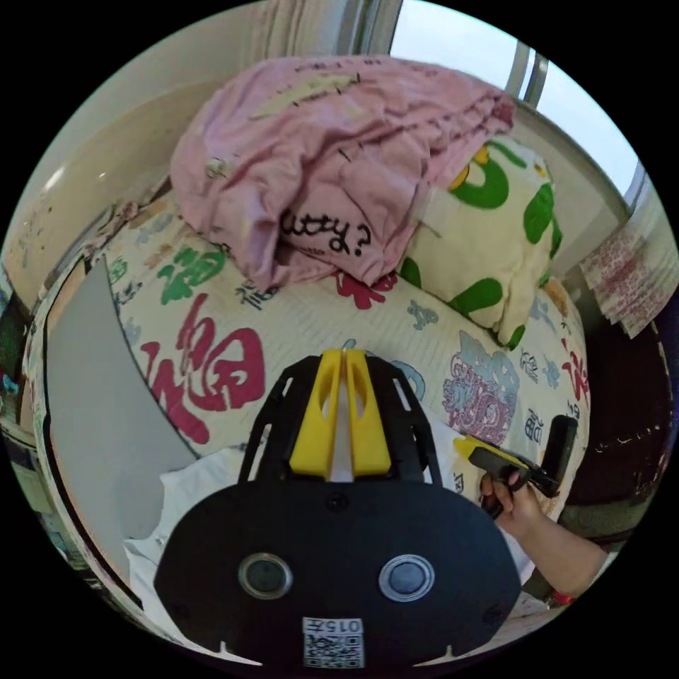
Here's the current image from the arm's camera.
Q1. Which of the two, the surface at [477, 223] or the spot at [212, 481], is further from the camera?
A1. surface at [477, 223]

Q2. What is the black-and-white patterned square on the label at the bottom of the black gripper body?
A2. It is a QR code.

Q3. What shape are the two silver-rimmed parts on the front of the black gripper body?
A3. Round

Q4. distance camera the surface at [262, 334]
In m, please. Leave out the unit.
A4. 0.382

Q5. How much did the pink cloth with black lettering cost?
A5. The photo can't show what the pink cloth cost, so I can't tell.

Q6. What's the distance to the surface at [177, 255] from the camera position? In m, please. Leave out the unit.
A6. 0.452

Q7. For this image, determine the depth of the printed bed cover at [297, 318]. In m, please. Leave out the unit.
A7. 0.406

